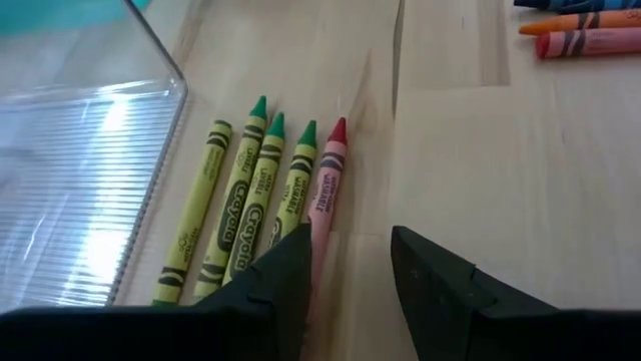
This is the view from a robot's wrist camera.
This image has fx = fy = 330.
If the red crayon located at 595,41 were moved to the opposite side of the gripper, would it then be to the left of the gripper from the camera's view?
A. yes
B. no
A
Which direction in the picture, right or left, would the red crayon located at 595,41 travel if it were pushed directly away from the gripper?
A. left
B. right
B
